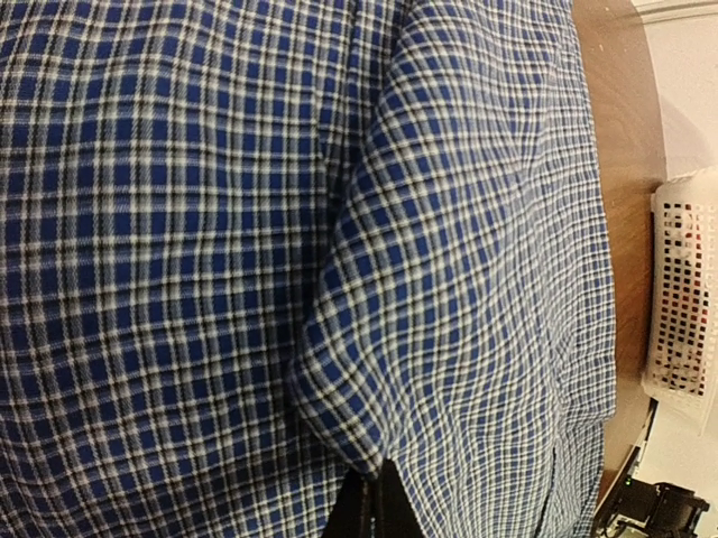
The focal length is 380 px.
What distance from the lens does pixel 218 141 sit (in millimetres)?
73

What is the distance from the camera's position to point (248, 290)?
82mm

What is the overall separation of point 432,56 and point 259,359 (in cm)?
9.3

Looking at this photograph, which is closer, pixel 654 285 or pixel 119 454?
pixel 119 454

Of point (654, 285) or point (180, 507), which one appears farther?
point (654, 285)

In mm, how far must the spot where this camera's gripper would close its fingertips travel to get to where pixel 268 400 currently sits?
35

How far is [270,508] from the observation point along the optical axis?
90 millimetres

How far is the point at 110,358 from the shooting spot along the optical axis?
62 mm

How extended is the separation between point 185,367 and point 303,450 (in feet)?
0.134

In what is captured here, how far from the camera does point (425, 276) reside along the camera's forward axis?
9.5cm

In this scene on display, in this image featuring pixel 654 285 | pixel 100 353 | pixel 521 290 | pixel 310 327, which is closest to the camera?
pixel 100 353

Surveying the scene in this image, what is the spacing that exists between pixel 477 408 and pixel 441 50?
119 mm

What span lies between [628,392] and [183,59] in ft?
1.600

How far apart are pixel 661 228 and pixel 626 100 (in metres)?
0.156

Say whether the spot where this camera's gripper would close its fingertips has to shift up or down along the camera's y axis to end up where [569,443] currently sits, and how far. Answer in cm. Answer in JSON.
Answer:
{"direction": "down", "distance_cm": 5.0}

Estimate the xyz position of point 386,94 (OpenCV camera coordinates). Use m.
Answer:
(0.005, -0.049, 0.092)

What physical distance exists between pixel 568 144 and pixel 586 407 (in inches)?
5.88

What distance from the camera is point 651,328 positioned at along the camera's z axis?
38.0cm

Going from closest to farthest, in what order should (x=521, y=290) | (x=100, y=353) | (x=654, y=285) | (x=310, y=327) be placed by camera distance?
(x=100, y=353), (x=310, y=327), (x=521, y=290), (x=654, y=285)

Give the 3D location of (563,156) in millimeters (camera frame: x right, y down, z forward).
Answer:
(92, -58, 155)

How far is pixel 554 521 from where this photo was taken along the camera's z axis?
201 millimetres

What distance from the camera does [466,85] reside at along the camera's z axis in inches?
3.84

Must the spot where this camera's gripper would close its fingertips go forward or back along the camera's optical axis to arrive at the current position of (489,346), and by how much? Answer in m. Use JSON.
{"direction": "forward", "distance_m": 0.029}

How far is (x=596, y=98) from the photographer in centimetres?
21.4

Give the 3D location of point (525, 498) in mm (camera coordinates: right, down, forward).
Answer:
(82, 114, 163)

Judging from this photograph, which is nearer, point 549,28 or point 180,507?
point 180,507

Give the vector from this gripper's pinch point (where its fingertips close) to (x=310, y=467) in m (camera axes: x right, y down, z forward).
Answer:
(-0.017, 0.000, 0.003)
